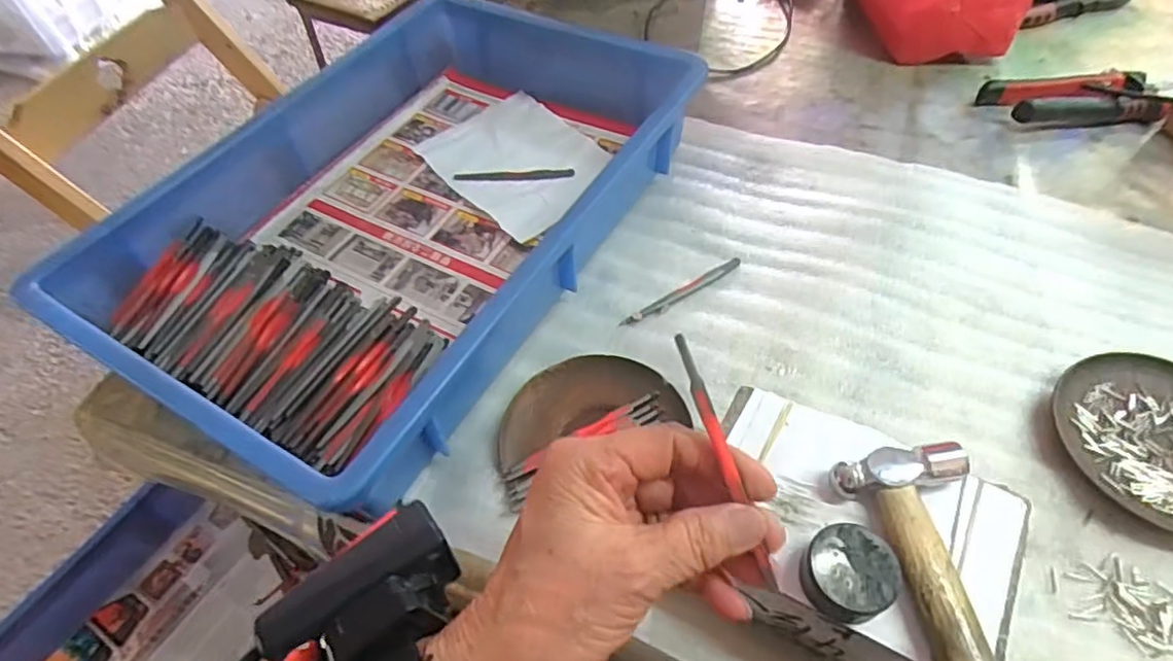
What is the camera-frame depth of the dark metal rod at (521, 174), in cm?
54.5
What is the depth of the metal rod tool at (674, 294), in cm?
46.0
